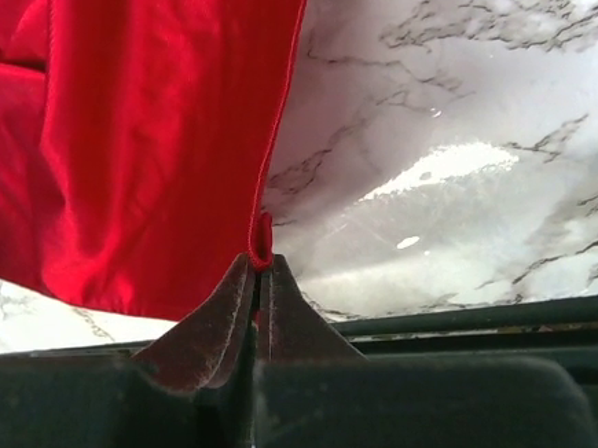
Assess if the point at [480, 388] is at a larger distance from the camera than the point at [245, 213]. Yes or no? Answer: No
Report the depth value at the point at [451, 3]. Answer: I'd say 7.1 inches.
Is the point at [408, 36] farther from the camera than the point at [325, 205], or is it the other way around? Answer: The point at [325, 205] is the more distant one.
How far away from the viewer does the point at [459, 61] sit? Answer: It's roughly 7.4 inches from the lens.
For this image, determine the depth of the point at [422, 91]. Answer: The depth is 7.8 inches.
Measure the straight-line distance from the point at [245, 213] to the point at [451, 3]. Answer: Straight line: 5.0 inches.
